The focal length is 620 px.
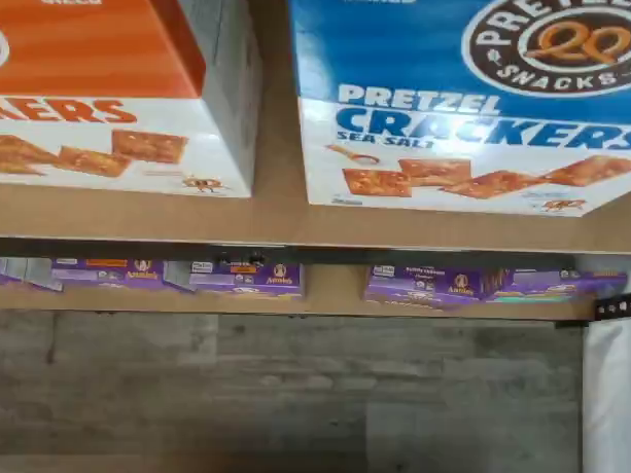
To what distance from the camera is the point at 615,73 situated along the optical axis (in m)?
0.192

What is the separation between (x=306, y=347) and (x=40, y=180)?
0.737m

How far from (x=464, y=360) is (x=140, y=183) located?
797 mm

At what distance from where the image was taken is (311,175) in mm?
282

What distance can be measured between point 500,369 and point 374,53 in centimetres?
89.8

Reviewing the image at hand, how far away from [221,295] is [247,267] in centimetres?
14.1

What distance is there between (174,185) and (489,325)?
0.802 meters

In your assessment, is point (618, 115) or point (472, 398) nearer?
point (618, 115)

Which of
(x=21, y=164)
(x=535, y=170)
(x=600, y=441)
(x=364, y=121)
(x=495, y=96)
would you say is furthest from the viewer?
(x=600, y=441)

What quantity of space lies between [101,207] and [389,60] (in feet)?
0.624

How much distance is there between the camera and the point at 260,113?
1.088 feet

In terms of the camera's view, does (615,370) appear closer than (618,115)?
No

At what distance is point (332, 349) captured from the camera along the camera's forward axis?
3.314ft

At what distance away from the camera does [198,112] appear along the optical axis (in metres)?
0.234

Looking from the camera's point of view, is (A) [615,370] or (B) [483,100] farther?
(A) [615,370]

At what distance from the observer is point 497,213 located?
318 millimetres

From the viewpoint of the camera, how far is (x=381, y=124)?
0.231m

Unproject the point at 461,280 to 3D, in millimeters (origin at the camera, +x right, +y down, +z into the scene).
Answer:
(179, 54, 755)

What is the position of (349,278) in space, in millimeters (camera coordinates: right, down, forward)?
(53, 64, 955)

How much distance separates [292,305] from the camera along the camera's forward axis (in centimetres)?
95.6

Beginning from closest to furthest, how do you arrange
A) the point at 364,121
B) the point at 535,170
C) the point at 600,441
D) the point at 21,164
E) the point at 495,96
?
1. the point at 495,96
2. the point at 364,121
3. the point at 535,170
4. the point at 21,164
5. the point at 600,441

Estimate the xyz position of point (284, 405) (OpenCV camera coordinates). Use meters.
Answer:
(-0.050, 0.272, 0.997)

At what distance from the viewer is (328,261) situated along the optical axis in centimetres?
35.9
